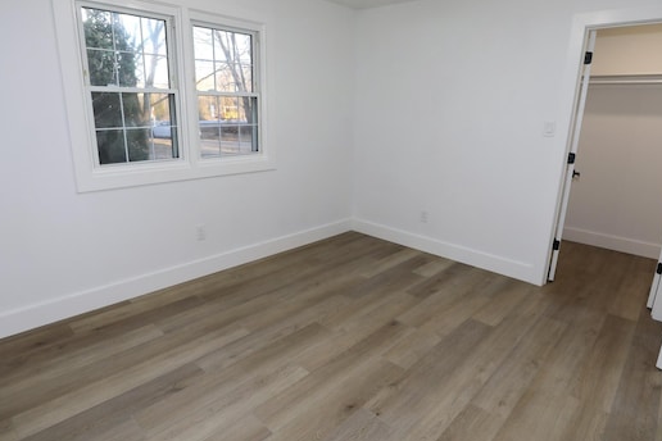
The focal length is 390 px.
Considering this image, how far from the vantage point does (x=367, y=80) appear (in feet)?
14.9

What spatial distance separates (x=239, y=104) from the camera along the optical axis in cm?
371

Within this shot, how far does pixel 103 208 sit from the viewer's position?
2909mm

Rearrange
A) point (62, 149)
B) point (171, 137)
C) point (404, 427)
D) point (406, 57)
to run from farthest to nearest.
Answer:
point (406, 57), point (171, 137), point (62, 149), point (404, 427)

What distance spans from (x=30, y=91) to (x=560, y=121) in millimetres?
3979

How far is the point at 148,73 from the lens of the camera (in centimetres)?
303

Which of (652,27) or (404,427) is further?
(652,27)

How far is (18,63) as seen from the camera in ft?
7.83

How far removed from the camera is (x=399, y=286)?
140 inches

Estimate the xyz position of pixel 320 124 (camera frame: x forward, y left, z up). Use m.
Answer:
(4.40, 0.13, 1.10)

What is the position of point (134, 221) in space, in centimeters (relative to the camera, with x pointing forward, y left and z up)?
(310, 158, 0)

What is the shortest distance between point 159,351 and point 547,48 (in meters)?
3.83

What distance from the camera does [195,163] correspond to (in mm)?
3377

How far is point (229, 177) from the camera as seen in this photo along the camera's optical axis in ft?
12.0

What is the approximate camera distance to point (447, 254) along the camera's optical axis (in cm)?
421

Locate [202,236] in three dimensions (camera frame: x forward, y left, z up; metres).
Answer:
(3.55, 1.19, -0.14)

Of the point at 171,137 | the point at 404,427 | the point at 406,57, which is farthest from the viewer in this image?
the point at 406,57

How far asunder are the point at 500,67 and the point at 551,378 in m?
2.65

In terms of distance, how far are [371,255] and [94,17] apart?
322 centimetres

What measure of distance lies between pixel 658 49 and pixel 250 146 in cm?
427

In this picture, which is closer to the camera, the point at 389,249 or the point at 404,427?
the point at 404,427

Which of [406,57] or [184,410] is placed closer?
[184,410]

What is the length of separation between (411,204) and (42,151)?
136 inches
